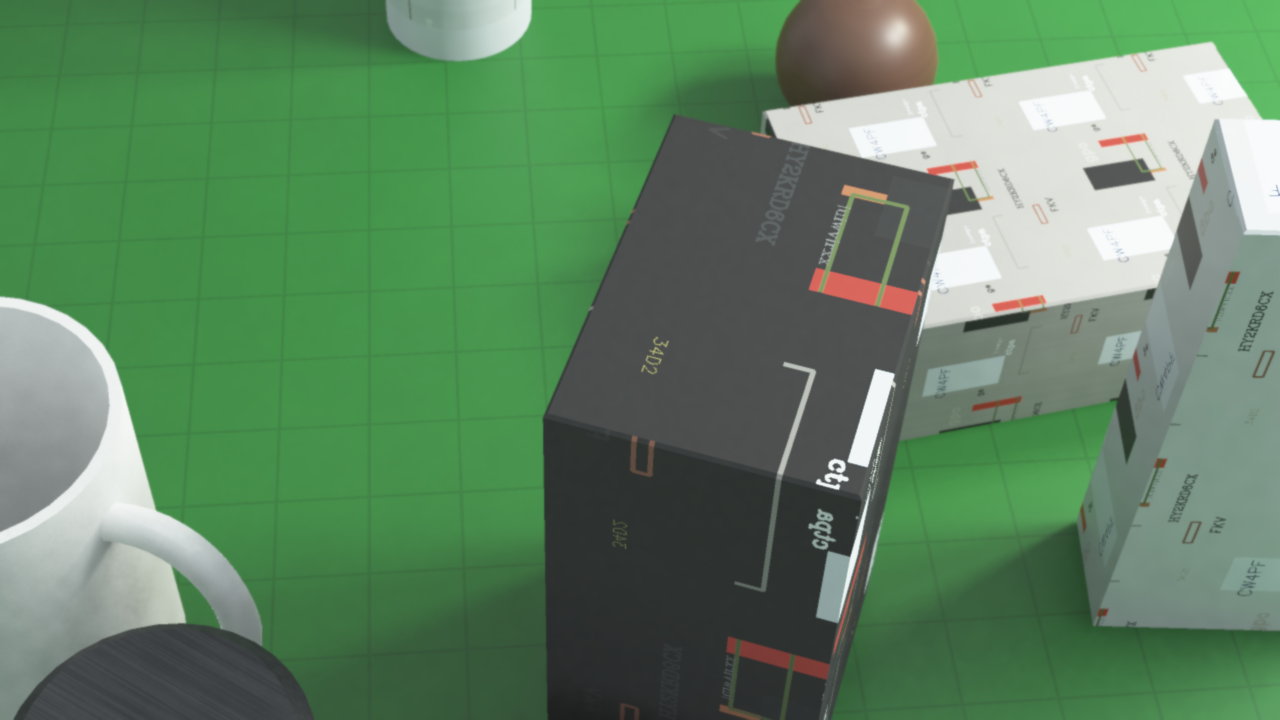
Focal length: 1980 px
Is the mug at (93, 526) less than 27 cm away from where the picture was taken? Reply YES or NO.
NO
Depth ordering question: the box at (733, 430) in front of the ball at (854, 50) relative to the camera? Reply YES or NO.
YES
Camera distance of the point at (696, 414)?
40.7 cm
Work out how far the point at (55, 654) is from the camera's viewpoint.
49.9 cm
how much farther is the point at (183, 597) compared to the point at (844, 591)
15.4 cm
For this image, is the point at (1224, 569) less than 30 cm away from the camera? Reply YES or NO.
NO
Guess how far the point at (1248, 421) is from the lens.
50.3 cm
